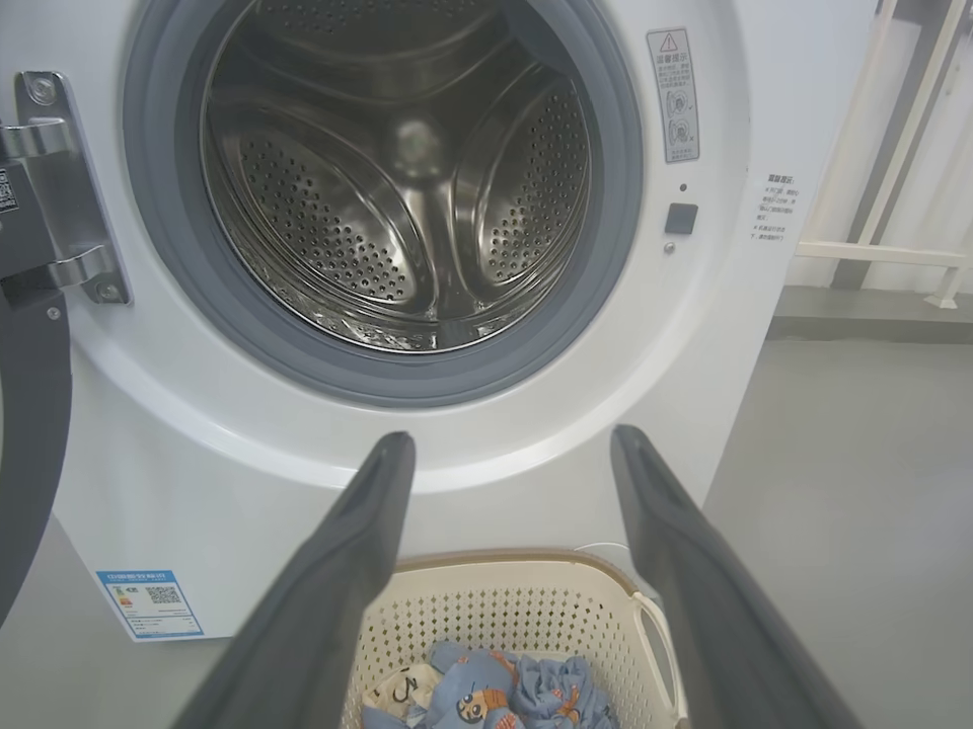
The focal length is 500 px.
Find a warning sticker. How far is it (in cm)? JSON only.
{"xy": [672, 94], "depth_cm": 32.2}
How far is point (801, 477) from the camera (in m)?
0.865
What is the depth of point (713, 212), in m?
0.365
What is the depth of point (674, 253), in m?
0.381
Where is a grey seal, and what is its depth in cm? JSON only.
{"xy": [446, 379], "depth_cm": 40.9}
